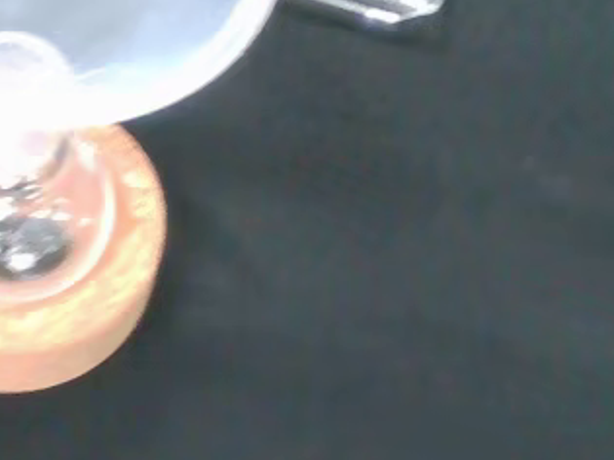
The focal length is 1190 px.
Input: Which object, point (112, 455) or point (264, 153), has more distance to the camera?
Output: point (264, 153)
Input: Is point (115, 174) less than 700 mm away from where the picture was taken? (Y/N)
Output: Y
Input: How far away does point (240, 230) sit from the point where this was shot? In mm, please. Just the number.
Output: 354
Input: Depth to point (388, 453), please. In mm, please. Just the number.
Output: 334
